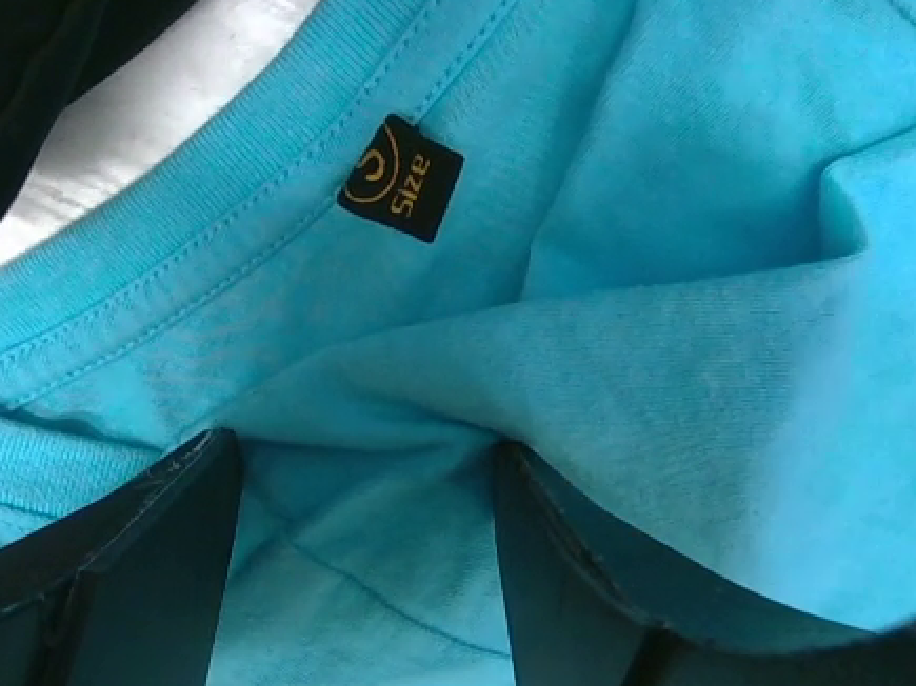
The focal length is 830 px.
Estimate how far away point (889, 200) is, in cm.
12.9
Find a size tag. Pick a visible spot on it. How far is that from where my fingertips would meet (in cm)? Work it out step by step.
Where the fingertips would meet: pixel (363, 456), depth ≈ 14.9 cm
Size tag: pixel (401, 179), depth ≈ 13.1 cm
Forward = object depth − fingertip depth = 13.1 − 14.9 = -1.8 cm
Right of the fingertips ≈ 0.7 cm
Down from the fingertips ≈ -4.6 cm
Distance = √(forward² + right² + down²) = √((-1.8)² + 0.7² + (-4.6)²) = 5.0 cm
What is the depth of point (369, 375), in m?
0.140
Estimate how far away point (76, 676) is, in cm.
7.8
